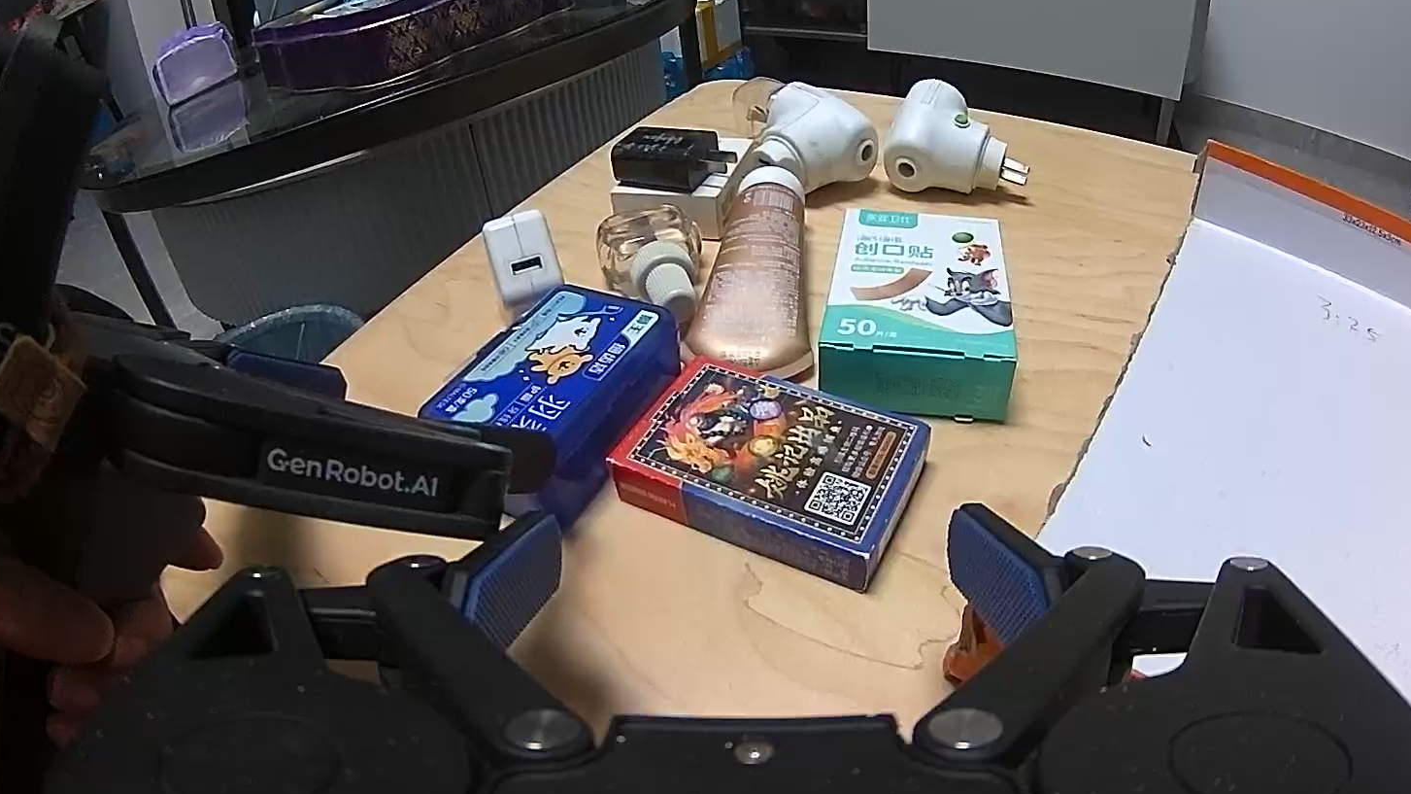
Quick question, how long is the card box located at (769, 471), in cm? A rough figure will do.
about 8cm
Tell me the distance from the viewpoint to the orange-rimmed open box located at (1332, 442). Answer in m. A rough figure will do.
about 0.20m
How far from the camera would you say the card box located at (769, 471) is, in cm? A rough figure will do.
about 19cm
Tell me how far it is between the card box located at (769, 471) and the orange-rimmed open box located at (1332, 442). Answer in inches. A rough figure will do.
about 8in
